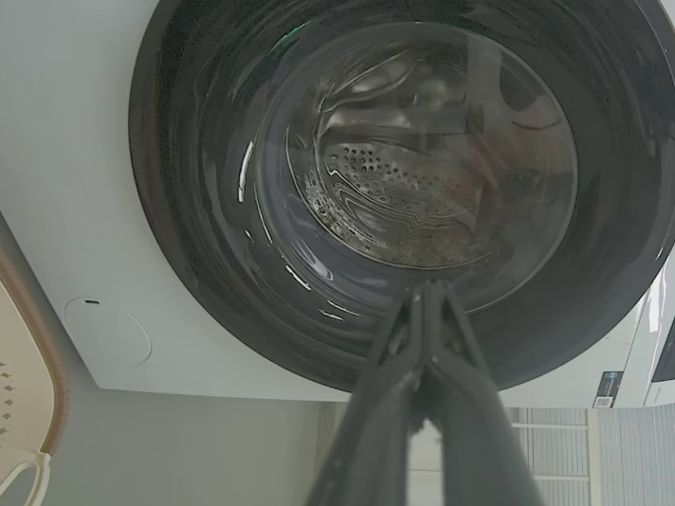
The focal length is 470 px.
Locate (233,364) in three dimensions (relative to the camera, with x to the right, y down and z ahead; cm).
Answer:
(-13.0, 14.3, 62.7)

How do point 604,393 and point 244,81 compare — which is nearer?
point 244,81

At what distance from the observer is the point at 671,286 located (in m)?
0.438

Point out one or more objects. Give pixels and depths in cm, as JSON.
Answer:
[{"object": "door", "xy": [208, 81], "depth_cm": 40.8}]

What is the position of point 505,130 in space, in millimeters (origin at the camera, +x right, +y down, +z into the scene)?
(159, -118, 428)

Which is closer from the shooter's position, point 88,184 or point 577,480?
point 88,184

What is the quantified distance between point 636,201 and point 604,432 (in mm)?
1871

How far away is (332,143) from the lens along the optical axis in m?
0.497

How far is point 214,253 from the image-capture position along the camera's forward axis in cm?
49.6

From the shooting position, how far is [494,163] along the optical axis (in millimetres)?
451

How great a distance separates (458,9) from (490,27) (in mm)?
29

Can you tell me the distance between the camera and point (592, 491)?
1837mm

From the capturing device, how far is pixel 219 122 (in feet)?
1.414

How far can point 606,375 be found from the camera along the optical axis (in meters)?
0.514

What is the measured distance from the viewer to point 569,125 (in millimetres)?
384

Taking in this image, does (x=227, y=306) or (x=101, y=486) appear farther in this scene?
(x=101, y=486)

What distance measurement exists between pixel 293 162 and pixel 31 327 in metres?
0.282

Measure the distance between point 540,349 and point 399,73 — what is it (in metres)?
0.315
